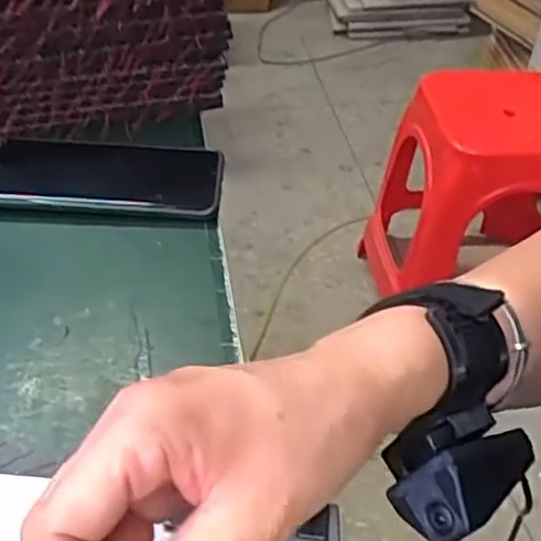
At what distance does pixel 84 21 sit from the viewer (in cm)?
51.3

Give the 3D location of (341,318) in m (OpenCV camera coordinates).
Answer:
(0.139, 0.096, 1.434)

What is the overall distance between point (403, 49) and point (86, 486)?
213.7 cm

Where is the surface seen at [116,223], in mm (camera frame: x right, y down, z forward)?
(-102, -31, 472)

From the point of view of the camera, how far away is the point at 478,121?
116.7 centimetres

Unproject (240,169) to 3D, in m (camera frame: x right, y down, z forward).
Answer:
(-0.070, -0.238, 1.682)

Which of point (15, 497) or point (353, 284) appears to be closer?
point (15, 497)

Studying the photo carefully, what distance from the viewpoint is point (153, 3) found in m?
0.51

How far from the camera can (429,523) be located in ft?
0.88

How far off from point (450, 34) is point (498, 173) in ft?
4.02

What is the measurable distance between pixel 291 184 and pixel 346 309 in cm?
38.4

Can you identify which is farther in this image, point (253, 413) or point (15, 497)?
point (15, 497)

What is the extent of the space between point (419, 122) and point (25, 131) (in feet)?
2.62

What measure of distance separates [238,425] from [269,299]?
1216 mm

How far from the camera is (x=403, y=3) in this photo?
2.13m

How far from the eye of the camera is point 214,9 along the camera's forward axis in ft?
1.77

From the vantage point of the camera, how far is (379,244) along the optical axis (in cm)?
140.5

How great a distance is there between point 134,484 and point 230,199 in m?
1.36

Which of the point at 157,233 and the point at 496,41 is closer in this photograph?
the point at 157,233

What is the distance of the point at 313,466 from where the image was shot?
223 mm

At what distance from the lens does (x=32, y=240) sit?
46.3 cm

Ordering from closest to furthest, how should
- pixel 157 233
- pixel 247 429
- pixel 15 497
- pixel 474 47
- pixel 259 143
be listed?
pixel 247 429 → pixel 15 497 → pixel 157 233 → pixel 259 143 → pixel 474 47

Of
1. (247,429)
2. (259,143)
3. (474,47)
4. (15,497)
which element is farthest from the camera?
(474,47)
